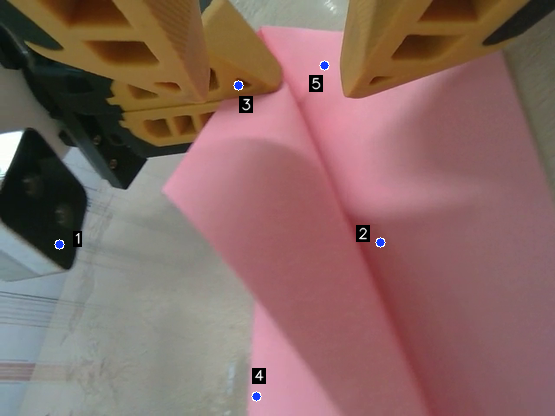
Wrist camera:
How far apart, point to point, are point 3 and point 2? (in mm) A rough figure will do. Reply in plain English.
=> Estimated: 81 mm.
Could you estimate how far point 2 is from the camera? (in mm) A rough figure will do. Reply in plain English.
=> Somewhere near 95 mm.
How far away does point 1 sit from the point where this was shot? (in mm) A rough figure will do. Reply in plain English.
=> It's roughly 123 mm from the lens.
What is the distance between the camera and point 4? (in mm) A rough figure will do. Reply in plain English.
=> Its depth is about 114 mm.
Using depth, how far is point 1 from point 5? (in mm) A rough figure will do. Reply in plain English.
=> It's about 127 mm.
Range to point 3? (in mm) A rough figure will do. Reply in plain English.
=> I'd say 131 mm.
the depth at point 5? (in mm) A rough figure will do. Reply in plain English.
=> The depth is 146 mm.
